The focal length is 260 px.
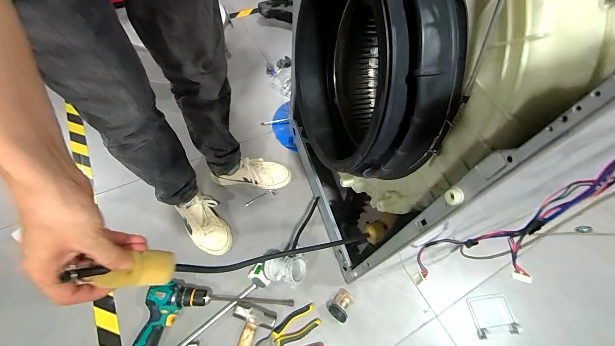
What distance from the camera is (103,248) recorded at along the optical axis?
0.251 metres

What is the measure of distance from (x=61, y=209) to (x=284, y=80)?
3.417ft

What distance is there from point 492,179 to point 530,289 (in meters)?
0.808

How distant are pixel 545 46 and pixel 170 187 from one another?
74.9cm

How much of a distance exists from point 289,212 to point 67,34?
653mm

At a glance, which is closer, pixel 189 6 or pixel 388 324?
pixel 189 6

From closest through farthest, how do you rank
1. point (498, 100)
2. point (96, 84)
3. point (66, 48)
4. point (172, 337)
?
point (498, 100), point (66, 48), point (96, 84), point (172, 337)

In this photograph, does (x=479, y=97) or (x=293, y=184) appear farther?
(x=293, y=184)

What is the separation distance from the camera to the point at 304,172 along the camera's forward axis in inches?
37.23

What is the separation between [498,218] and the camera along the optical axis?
0.365 meters

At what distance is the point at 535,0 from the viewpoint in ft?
0.823

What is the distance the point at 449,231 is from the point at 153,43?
63.6 cm

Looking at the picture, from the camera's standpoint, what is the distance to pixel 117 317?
2.288 feet

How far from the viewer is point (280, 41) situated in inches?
50.62

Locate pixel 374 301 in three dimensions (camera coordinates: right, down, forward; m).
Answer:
(0.194, 0.371, 0.763)

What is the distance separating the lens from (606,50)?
279 mm

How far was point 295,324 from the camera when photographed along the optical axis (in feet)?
2.309

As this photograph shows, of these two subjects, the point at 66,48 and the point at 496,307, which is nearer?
the point at 66,48

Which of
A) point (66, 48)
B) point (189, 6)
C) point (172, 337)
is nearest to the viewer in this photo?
point (66, 48)

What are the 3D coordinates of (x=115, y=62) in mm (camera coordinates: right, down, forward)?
(-308, -178, 424)

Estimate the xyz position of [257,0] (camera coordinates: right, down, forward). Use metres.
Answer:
(-0.330, -1.141, 1.747)

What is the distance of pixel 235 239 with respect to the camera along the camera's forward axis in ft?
2.670

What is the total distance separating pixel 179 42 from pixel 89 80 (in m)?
0.171
